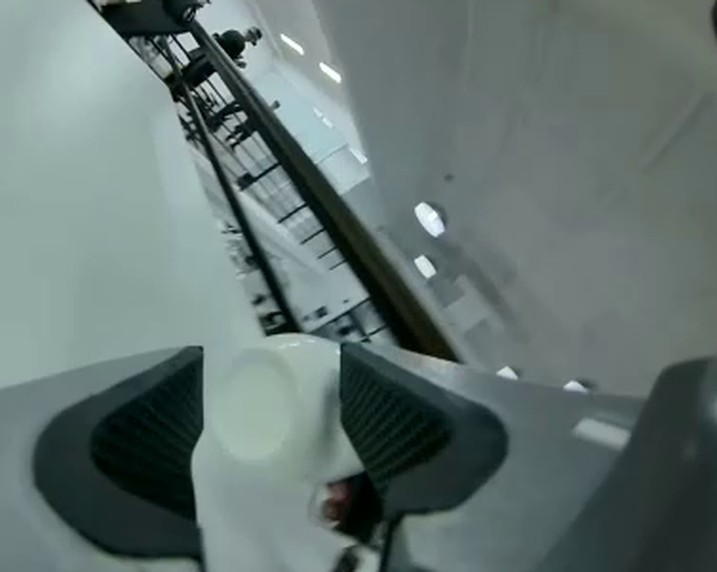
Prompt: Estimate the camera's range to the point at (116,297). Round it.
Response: 21 centimeters.

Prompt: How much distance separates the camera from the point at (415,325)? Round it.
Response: 53 centimeters.

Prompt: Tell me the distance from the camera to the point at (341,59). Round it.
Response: 268 centimeters.

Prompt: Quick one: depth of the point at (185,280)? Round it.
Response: 33 centimeters.

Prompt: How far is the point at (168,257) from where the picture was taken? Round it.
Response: 31 centimeters.

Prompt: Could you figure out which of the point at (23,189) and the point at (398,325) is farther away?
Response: The point at (398,325).

